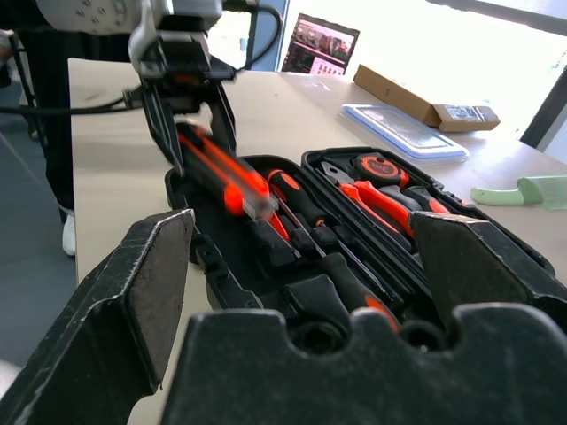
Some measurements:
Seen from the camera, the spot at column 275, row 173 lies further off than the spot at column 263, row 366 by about 31.0 centimetres.
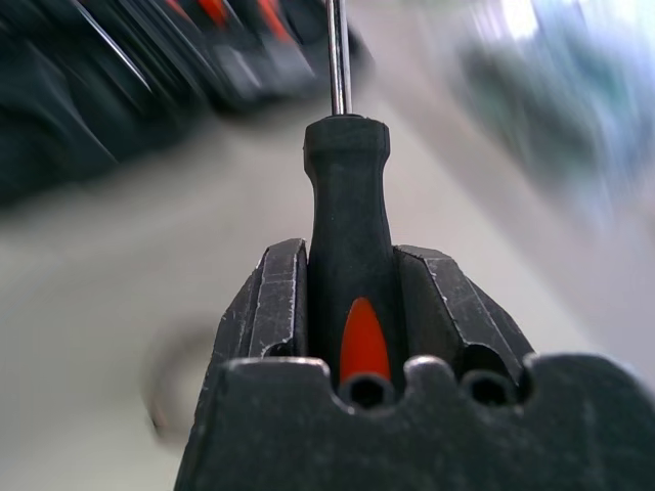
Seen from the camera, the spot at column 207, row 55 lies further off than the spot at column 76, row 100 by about 4.8 centimetres.
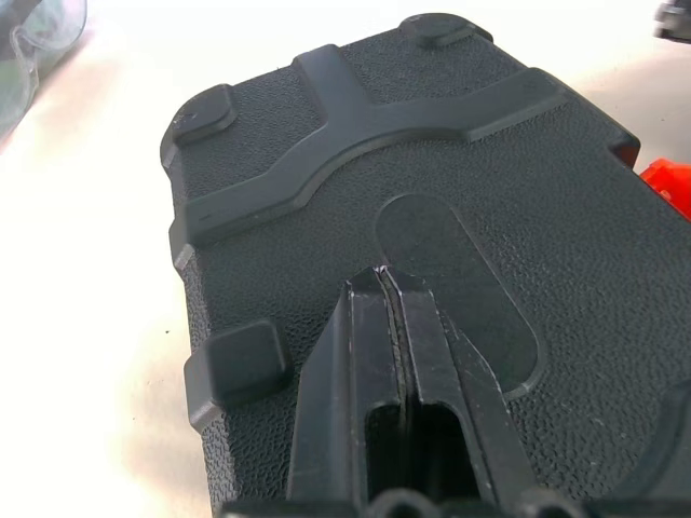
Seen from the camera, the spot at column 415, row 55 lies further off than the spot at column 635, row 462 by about 6.9 centimetres.
